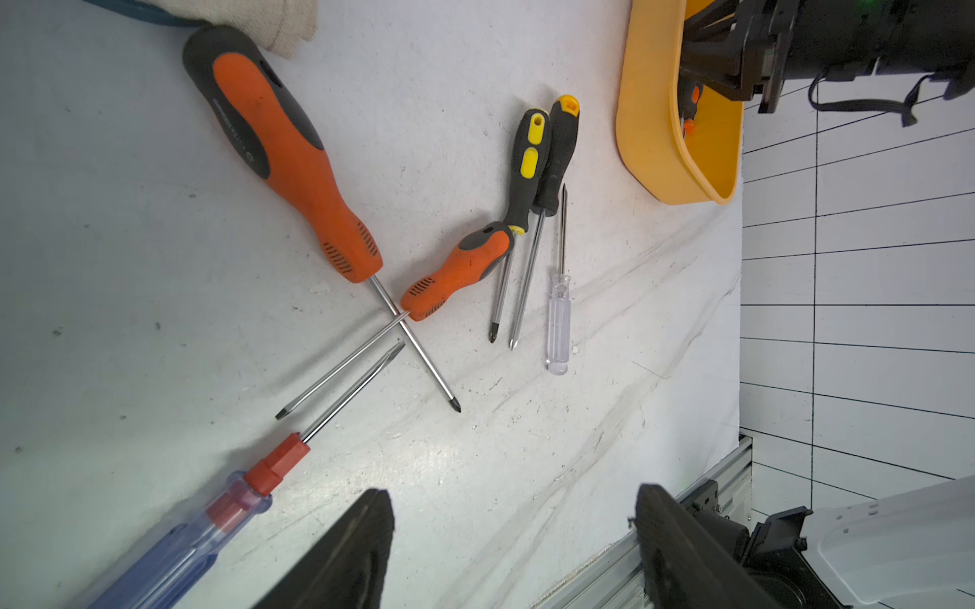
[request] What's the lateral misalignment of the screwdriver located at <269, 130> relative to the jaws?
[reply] Maybe 8.8 centimeters left.
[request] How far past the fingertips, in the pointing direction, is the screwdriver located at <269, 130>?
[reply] Something like 8.2 centimeters.
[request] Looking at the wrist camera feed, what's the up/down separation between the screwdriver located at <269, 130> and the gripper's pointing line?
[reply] Approximately 8.5 centimeters up.
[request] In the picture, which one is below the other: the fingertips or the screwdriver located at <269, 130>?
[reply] The fingertips appear below the screwdriver located at <269, 130> in the picture.
